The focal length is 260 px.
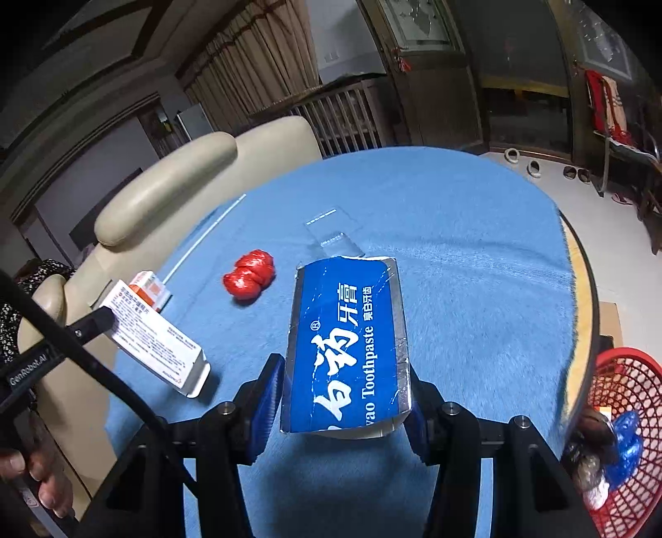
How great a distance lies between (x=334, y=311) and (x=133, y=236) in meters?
0.73

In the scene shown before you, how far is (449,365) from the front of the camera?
17.9 centimetres

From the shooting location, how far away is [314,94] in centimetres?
171.2

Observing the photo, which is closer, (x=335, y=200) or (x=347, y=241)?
(x=347, y=241)

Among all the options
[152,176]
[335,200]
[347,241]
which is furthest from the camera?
[152,176]

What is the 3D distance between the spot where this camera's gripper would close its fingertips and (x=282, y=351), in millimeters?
131

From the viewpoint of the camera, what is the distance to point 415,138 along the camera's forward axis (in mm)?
1561

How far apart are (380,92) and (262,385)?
2.21 metres

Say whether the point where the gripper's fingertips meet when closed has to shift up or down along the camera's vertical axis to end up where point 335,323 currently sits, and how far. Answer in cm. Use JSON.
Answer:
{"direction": "up", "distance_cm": 2.3}

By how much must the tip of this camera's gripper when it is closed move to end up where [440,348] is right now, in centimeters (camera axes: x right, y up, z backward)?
(8.6, -1.1, -6.3)

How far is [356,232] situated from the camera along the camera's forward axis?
0.35 meters

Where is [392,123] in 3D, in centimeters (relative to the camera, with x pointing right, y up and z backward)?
(49.0, 139.5, -177.2)

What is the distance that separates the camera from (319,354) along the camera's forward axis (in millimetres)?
99

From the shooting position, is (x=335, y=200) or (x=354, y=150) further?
(x=354, y=150)

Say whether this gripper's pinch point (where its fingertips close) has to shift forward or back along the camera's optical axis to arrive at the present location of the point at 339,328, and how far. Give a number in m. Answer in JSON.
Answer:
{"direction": "back", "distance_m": 0.025}

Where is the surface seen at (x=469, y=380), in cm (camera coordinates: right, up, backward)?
(10.2, -6.8, -16.4)

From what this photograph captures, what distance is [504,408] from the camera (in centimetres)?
13.7

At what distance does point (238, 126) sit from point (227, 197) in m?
3.76

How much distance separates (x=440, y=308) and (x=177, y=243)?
0.73 metres

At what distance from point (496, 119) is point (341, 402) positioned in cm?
284.1

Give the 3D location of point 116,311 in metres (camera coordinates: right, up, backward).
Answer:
(-0.166, -0.016, -0.142)

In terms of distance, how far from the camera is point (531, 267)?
0.672ft

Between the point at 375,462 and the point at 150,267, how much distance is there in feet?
2.48

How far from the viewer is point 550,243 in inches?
8.43

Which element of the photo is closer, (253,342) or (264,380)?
(264,380)

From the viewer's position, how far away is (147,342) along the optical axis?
0.523ft

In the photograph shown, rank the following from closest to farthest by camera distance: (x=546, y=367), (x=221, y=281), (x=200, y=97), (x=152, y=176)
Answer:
(x=546, y=367) → (x=221, y=281) → (x=152, y=176) → (x=200, y=97)
